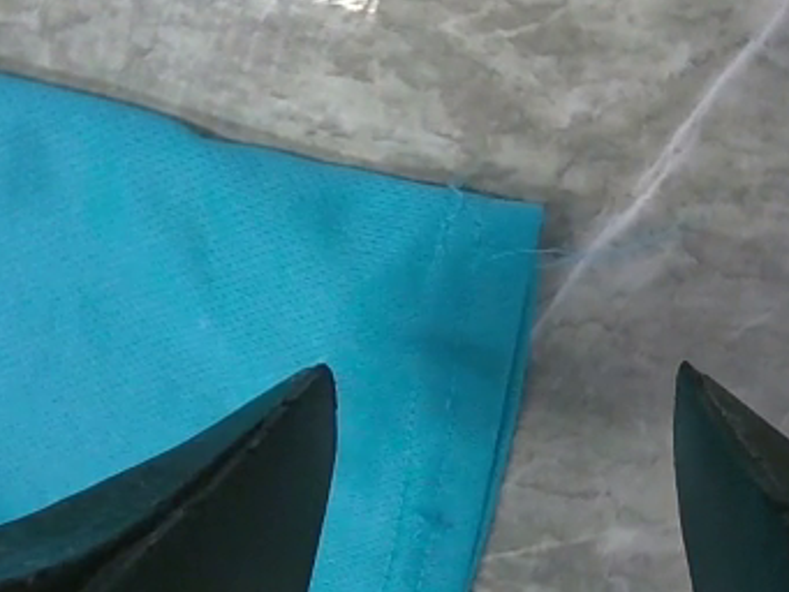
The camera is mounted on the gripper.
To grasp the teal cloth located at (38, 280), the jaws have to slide left.
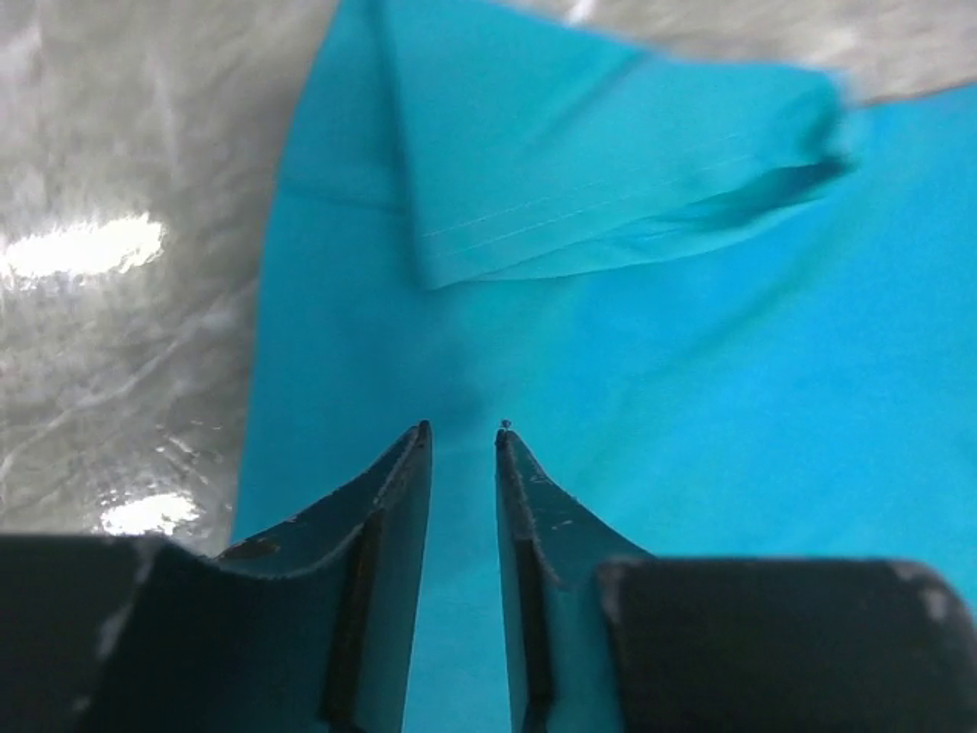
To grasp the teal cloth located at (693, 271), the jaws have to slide right.
